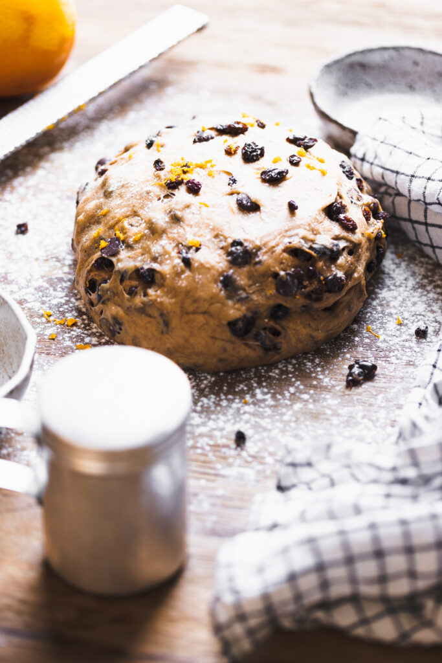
**Does the metal jar lid at (112,408) surpass 10 cm in width? Yes or no?**
No

**The round bread dough ball at (226,243) and the metal jar lid at (112,408): which one is nearer to the camera?**
The metal jar lid

**Across, is the round bread dough ball at (226,243) bigger than 8.5 cm? Yes or no?**
Yes

**Could you tell me the width of the shaker jar body at (118,520) (cm)?**
About 7.5 cm

